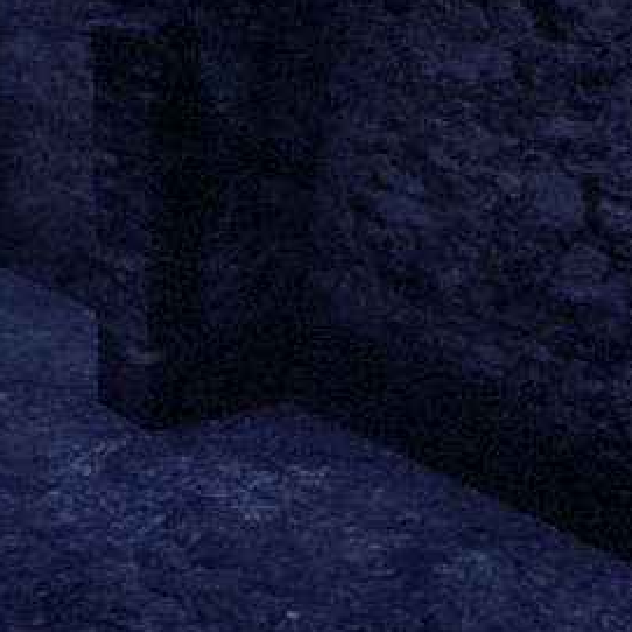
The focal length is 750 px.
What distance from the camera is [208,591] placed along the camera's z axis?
329cm

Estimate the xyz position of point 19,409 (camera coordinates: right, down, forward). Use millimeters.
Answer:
(-1842, 646, 5041)

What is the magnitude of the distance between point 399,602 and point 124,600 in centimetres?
121

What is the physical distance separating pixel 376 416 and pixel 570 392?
4.86ft

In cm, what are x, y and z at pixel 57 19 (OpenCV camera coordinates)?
(-213, -243, 732)

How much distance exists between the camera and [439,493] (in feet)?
14.7

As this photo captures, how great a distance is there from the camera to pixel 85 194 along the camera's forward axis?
24.1ft

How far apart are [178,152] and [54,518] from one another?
2122 mm

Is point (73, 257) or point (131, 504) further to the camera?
point (73, 257)

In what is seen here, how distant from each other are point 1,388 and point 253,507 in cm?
221

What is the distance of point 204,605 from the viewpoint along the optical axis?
10.5 ft

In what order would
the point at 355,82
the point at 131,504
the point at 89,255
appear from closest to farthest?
the point at 131,504 → the point at 355,82 → the point at 89,255

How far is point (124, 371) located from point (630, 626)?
3.40m

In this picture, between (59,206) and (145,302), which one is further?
(59,206)

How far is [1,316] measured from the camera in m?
6.93

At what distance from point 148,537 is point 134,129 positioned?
7.43 feet

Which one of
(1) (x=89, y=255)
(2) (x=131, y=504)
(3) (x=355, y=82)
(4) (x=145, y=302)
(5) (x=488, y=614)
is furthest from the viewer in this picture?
(1) (x=89, y=255)

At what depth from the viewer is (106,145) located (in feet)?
15.7

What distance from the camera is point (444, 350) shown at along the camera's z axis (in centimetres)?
466

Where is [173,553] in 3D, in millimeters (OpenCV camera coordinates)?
(-665, 1158, 3564)

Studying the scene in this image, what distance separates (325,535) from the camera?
3858 millimetres

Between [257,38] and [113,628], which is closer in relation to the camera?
[113,628]

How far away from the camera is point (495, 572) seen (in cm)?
364
